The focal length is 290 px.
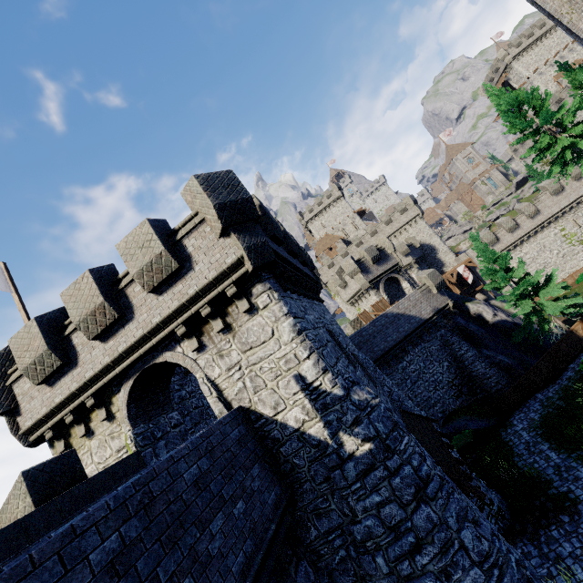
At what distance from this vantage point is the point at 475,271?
4250 cm

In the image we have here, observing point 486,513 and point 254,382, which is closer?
point 254,382

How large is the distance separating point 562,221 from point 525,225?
4.48 metres

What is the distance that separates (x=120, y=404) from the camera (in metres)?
9.38

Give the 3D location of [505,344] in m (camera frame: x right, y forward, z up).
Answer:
(17.79, 24.28, -4.44)

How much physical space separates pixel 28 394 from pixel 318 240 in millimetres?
62370

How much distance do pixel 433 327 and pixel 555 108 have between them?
54676 millimetres

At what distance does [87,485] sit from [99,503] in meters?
4.56

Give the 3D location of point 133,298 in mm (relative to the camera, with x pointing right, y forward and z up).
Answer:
(-4947, 9125, -214)

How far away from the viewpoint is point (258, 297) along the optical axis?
8602mm

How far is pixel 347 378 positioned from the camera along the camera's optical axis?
8.52 metres

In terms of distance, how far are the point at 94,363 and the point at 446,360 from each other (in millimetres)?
24819

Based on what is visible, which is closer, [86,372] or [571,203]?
[86,372]

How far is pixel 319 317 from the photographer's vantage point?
12250mm

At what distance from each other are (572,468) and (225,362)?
1687 cm

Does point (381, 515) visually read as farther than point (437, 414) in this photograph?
No

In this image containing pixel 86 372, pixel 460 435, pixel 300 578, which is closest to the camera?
pixel 300 578

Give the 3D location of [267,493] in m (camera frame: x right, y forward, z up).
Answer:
(-0.58, 6.96, -4.82)

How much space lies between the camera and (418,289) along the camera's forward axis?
85.5 ft

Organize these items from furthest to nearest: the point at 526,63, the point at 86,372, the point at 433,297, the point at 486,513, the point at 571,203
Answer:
1. the point at 526,63
2. the point at 571,203
3. the point at 433,297
4. the point at 486,513
5. the point at 86,372

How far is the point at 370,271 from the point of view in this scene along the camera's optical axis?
101 feet

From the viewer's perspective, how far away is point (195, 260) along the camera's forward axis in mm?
8688

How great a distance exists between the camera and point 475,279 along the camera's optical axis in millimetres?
44719
